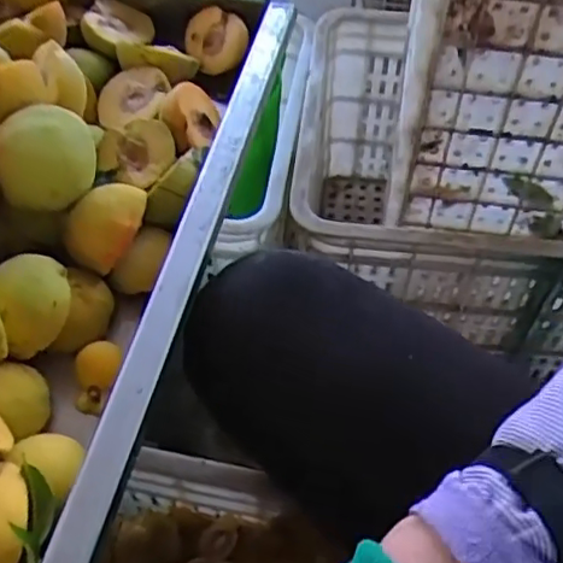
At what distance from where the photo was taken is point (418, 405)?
1.466 feet

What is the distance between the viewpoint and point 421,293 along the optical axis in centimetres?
71.1

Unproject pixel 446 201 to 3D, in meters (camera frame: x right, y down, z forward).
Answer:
(0.152, -0.073, 0.656)

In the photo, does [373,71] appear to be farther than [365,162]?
No

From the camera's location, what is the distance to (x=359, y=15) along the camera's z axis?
0.732 meters

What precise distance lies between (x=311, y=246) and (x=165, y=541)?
11.58 inches

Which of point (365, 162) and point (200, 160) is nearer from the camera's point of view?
point (200, 160)

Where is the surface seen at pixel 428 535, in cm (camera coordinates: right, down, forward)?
(6.2, 10.8, 30.0)

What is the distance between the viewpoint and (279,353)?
0.444m

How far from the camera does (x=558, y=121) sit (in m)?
0.562

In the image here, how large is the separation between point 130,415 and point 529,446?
193 millimetres

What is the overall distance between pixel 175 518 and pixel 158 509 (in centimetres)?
3.0

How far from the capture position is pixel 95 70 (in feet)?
1.817

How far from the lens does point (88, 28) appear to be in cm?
55.8

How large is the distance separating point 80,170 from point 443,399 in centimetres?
26.6

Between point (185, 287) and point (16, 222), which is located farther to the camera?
point (16, 222)

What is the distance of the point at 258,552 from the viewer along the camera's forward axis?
0.513 meters

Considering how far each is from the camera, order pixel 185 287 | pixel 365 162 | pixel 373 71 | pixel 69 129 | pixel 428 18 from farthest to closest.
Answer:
pixel 365 162 → pixel 373 71 → pixel 428 18 → pixel 69 129 → pixel 185 287

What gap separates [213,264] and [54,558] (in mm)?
393

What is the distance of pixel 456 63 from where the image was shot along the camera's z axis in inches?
20.83

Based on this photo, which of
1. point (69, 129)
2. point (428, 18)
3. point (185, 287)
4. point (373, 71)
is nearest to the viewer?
point (185, 287)

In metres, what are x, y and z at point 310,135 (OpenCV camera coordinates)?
(0.027, -0.138, 0.676)

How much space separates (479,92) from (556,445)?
0.328 m
